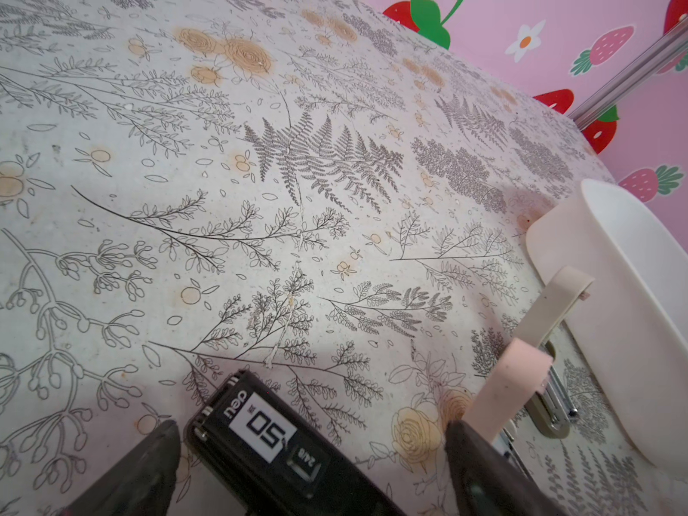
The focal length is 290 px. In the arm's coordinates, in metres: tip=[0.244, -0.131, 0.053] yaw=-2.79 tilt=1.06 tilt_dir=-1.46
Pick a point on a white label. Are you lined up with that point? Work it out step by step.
White label: pixel (267, 437)
Going straight down, the gripper lands at: (297, 440)
Gap right in the image ≈ -0.011 m
Gap up in the image ≈ 0.001 m
Image right, in the arm's axes = (cos(yaw), sin(yaw)) = (cos(-2.79), sin(-2.79)) = (-0.939, -0.344)
Image up, in the arm's axes = (-sin(yaw), cos(yaw)) = (0.344, -0.939)
Move = gap right · image right + gap up · image up = -0.011 · (-0.939, -0.344) + 0.001 · (0.344, -0.939) = (0.011, 0.003) m
Goal = tip + move = (0.244, -0.131) + (0.011, 0.003) = (0.255, -0.128) m
Length of the move = √(0.011² + 0.003²) = 0.011 m
Lined up (within 0.02 m)? 0.011 < 0.02, so yes
